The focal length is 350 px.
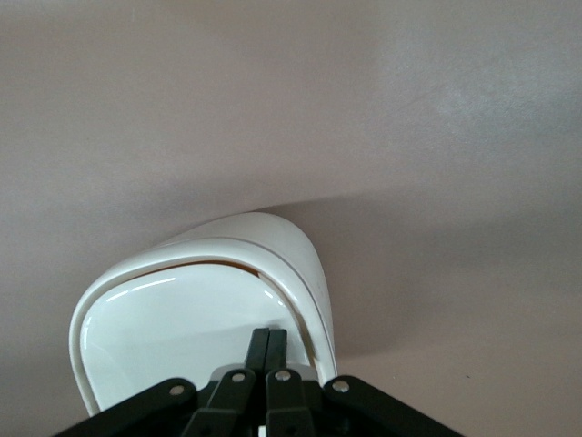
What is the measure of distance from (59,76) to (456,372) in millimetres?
421

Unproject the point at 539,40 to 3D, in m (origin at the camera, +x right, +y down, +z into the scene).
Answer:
(0.177, -0.129, 0.251)

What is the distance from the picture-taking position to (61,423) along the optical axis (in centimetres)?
35.4

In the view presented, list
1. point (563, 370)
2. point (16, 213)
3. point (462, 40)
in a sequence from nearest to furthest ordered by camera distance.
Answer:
point (462, 40), point (563, 370), point (16, 213)

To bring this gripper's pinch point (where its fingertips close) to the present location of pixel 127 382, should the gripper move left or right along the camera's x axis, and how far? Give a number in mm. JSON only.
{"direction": "left", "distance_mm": 71}

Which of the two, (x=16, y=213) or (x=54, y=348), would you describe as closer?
(x=16, y=213)

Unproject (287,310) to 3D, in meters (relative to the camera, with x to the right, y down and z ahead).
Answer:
(-0.003, 0.040, 0.152)

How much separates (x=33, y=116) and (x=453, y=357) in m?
0.416

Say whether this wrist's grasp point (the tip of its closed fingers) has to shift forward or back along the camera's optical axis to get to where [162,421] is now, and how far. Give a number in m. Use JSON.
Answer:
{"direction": "back", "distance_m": 0.061}

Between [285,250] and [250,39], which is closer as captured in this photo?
[285,250]

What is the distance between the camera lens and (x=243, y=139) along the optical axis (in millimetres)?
284

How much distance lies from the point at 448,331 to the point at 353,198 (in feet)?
0.460

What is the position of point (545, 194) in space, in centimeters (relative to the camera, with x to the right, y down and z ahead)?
(19.4, -1.9, 26.9)

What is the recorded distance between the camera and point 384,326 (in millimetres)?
301

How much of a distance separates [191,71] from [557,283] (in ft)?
1.117

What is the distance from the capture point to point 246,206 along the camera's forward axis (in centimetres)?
29.4

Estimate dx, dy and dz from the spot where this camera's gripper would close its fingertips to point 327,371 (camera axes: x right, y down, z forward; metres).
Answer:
(0.025, 0.017, 0.006)

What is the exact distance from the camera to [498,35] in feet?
0.828

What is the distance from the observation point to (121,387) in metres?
0.169

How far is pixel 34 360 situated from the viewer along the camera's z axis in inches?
13.49

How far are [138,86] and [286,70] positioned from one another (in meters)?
0.123

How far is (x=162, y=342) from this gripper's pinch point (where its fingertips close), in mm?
52

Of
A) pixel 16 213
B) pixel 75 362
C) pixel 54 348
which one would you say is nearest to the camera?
pixel 75 362

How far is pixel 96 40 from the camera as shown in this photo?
0.921 feet

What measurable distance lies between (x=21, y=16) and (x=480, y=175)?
15.30 inches

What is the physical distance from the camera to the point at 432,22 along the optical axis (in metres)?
0.255
